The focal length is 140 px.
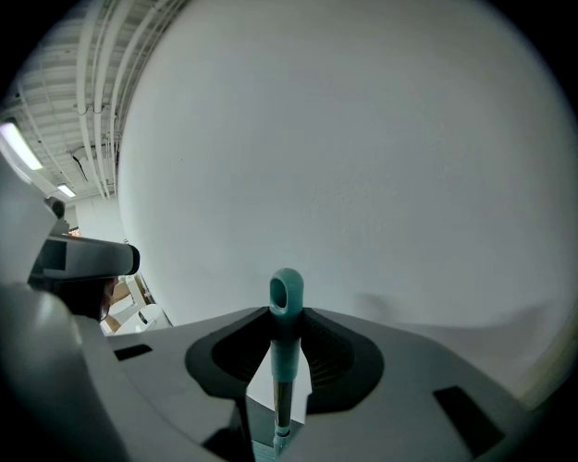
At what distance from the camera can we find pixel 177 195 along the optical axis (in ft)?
0.70

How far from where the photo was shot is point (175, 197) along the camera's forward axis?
0.22 metres

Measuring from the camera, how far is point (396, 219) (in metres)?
0.09

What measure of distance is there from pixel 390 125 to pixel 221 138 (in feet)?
0.55

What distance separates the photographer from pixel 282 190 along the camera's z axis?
12.1 centimetres

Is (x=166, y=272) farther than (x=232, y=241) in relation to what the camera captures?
Yes

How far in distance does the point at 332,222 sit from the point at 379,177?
1.89 inches

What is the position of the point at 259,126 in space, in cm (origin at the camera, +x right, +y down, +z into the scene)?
(-2.8, -10.0, 11.4)

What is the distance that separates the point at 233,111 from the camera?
123mm

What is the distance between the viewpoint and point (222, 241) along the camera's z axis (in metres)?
0.18

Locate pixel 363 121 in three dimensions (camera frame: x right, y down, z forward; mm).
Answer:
(53, -79, 78)

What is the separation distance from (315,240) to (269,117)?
0.12m

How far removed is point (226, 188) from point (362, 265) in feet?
0.53

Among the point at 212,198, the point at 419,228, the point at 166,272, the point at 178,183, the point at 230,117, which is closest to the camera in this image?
the point at 419,228

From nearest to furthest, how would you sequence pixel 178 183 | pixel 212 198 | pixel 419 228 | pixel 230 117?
pixel 419 228 < pixel 230 117 < pixel 212 198 < pixel 178 183

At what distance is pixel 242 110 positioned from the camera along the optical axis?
117mm

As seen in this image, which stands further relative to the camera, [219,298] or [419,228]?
[219,298]

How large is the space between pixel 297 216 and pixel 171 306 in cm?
78.7

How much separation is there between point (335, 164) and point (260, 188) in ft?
0.23

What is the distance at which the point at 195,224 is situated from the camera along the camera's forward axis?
0.20m

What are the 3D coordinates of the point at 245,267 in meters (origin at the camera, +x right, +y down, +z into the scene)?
(-0.054, 0.046, 0.167)

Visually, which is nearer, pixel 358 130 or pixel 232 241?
pixel 358 130

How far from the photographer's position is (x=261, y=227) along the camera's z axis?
0.462ft
